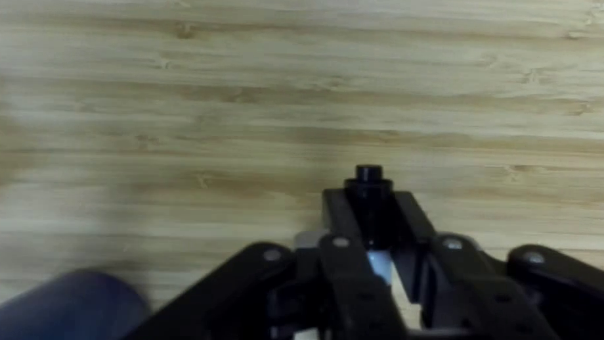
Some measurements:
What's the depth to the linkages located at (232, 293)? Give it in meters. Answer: 0.104 m
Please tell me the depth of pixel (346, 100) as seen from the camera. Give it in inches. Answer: 8.7 in
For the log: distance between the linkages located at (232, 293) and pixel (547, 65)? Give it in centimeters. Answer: 19.4 cm
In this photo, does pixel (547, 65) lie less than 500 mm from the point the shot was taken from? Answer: Yes
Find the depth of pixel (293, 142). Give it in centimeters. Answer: 22.2 cm
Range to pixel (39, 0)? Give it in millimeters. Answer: 205 mm
